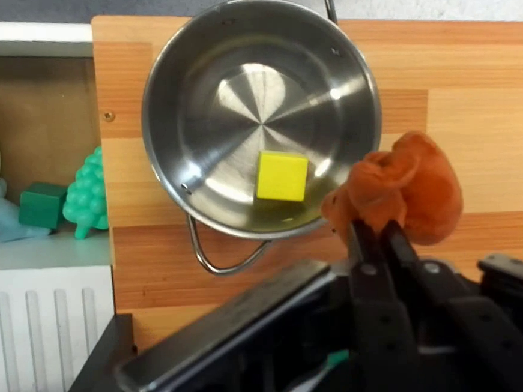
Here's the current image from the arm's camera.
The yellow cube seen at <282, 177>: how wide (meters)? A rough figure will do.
0.03 m
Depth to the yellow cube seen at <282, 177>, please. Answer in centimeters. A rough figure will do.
28 cm
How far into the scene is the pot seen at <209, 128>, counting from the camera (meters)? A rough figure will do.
0.30 m
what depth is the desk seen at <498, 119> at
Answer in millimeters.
322 mm
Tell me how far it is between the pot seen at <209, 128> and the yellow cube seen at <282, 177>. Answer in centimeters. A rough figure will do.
6 cm
